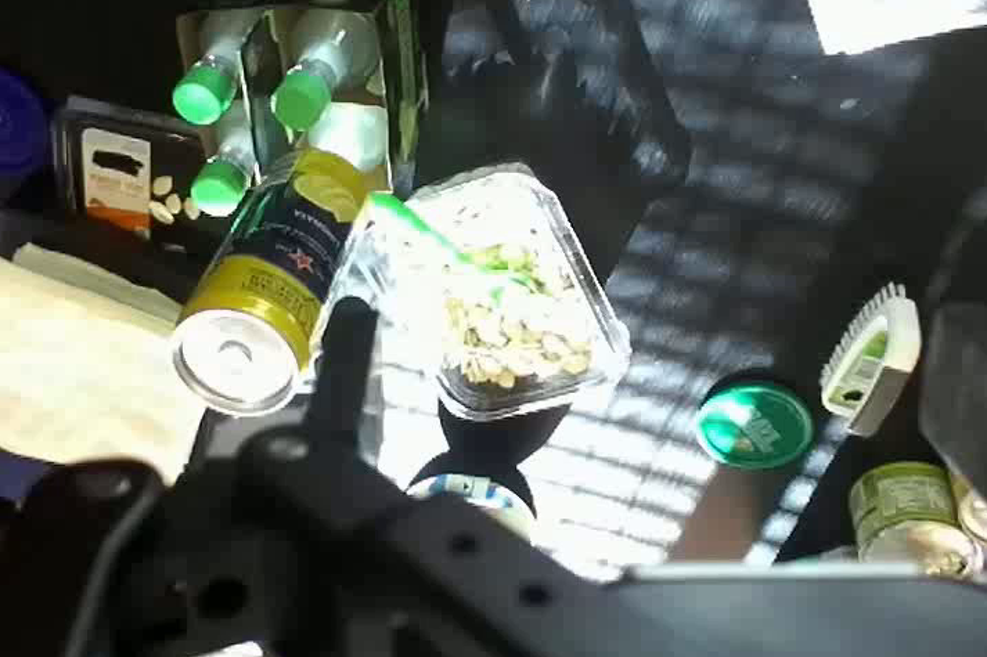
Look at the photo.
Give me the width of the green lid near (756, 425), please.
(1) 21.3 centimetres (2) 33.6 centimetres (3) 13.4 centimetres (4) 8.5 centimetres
4

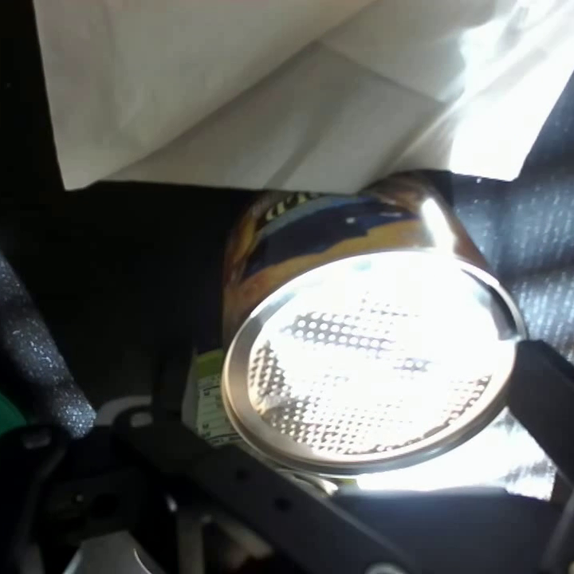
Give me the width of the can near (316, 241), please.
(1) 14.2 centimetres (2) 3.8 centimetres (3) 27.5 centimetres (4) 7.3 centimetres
4

